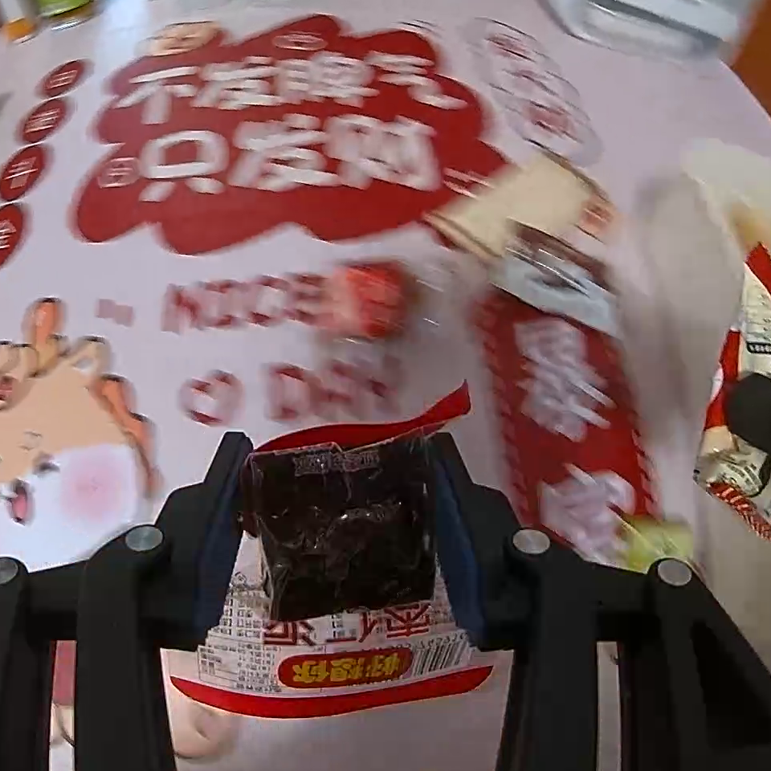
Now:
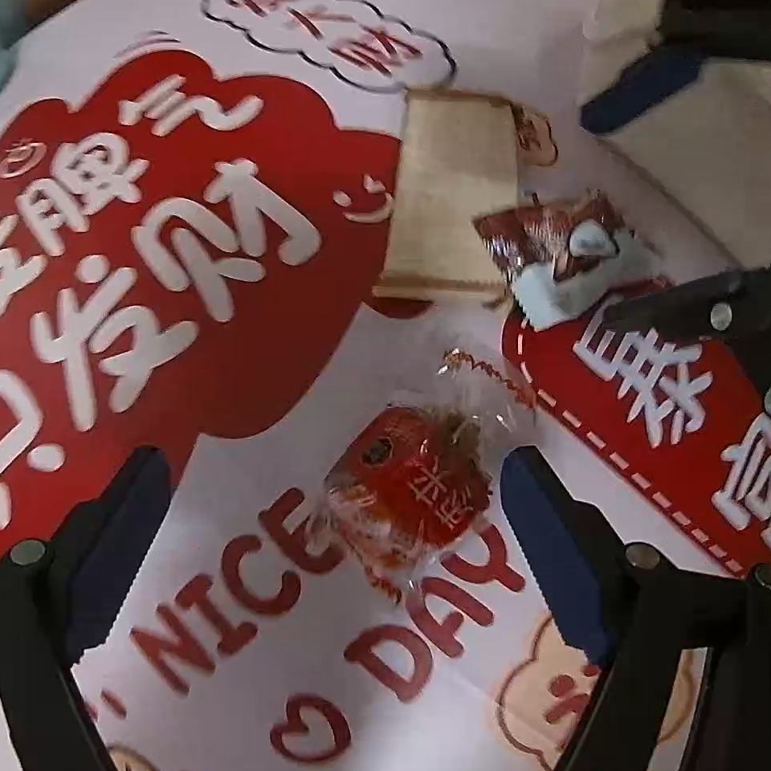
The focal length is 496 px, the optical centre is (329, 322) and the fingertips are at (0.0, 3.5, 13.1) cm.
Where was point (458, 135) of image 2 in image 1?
[553, 188]
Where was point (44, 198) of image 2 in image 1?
[301, 71]
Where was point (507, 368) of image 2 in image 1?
[471, 302]
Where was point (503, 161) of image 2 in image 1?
[563, 213]
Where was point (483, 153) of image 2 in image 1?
[556, 203]
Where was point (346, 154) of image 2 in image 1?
[483, 158]
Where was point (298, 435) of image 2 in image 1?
[343, 255]
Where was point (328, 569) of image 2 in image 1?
[301, 320]
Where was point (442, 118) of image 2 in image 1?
[552, 175]
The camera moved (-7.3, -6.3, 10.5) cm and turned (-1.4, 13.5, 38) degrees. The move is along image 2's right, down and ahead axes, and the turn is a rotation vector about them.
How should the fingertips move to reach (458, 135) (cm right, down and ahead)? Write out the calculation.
In image 1: (553, 188)
Lens distortion: noticeable, but triangulation still works here
With the camera's turn undone = (553, 188) rotated by (1.4, -13.5, -38) degrees = (308, 114)
Shift in x = 308 - 458 = -150 px
Pixels from centre = 308 - 329 = -21 px
Depth = (focal length · move right - pixels from centre · move ahead) / shift = (496 · (-7.3) - (-21) · 10.5) / (-150) = (-3620.8 - (-220.5)) / (-150) = -3400.3 / (-150) = 22.7 cm
Right of the camera ≈ 6.4 cm
Down from the camera ≈ -9.3 cm
From the fingertips = (right, down, depth) - fingertips = (6.4, -9.3, 22.7) - (0.0, 3.5, 13.1) = (6.4, -12.8, 9.6) cm
Between the fingers? no
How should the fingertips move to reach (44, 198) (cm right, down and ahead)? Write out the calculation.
In image 1: (301, 71)
Lens distortion: too large to triangulate
Estimated depth ≈ 24.3 cm
Right of the camera ≈ -16.3 cm
Down from the camera ≈ -7.1 cm
From the fingertips = (right, down, depth) - fingertips = (-16.3, -7.1, 24.3) - (0.0, 3.5, 13.1) = (-16.3, -10.6, 11.2) cm
Between the fingers? no
